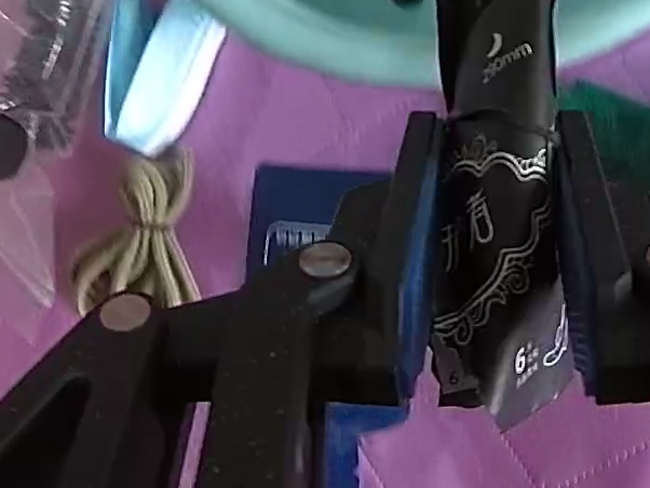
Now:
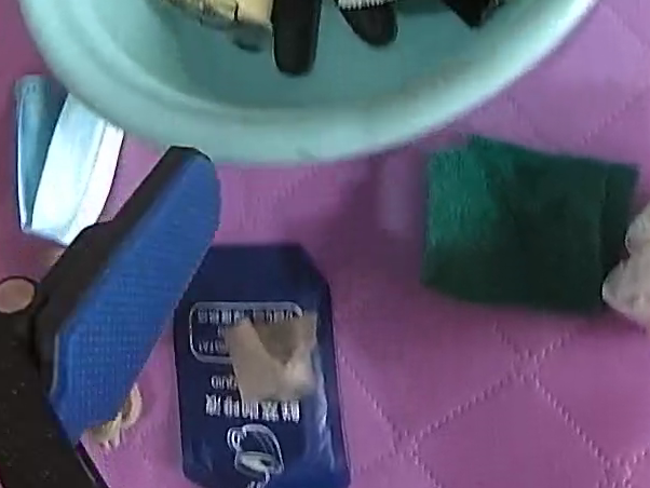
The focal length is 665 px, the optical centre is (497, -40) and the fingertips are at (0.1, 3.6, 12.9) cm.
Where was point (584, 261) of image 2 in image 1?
out of view
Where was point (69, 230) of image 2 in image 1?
[153, 139]
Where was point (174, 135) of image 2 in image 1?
[293, 44]
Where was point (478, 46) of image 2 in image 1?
out of view
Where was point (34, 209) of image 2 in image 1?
[119, 116]
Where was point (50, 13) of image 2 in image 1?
out of view
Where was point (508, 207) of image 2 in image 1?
[608, 153]
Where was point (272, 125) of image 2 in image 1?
[389, 48]
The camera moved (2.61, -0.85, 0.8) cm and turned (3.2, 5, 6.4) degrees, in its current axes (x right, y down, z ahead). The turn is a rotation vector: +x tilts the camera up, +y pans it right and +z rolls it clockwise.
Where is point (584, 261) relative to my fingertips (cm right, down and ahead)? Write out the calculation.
Same point in image 1: out of view, so can't triangulate
Depth ≈ 22.8 cm
Right of the camera ≈ 3.2 cm
Down from the camera ≈ 11.2 cm
Offset = (right, down, depth) − fingertips = (3.2, 11.2, 22.8) − (0.1, 3.6, 12.9) = (3.1, 7.6, 9.9) cm
Between the fingers? no
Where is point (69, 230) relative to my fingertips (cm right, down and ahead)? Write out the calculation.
Same point in image 1: (153, 139)
Lens distortion: too large to triangulate
Depth ≈ 23.9 cm
Right of the camera ≈ -19.5 cm
Down from the camera ≈ 12.3 cm
Offset = (right, down, depth) − fingertips = (-19.5, 12.3, 23.9) − (0.1, 3.6, 12.9) = (-19.6, 8.7, 11.0) cm
Between the fingers? no
